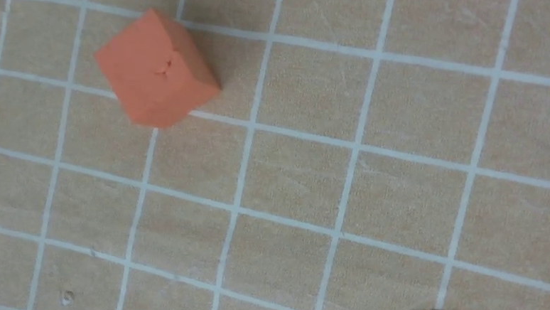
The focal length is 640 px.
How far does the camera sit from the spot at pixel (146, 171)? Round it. Approx. 31 centimetres.
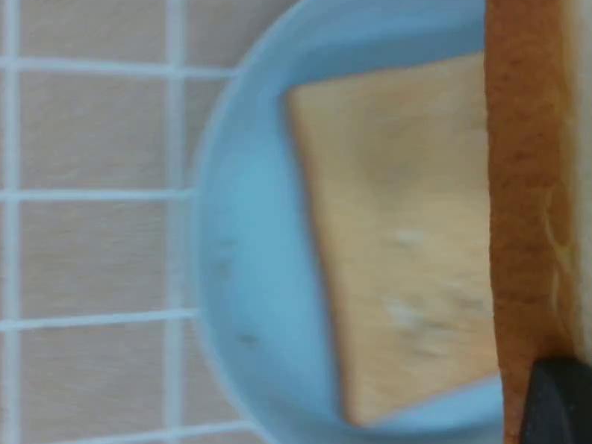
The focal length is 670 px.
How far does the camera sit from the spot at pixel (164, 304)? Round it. Approx. 23 centimetres.
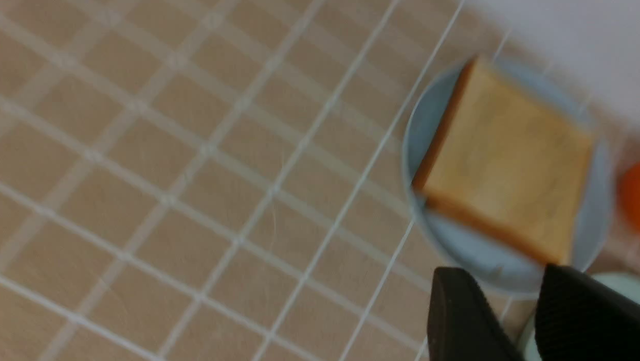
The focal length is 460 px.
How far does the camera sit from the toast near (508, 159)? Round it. Approx. 37 centimetres.
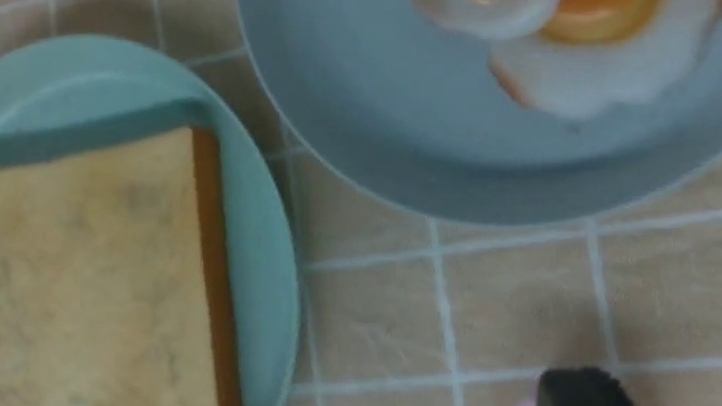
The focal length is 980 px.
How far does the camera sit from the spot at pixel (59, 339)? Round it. Approx. 35 centimetres.
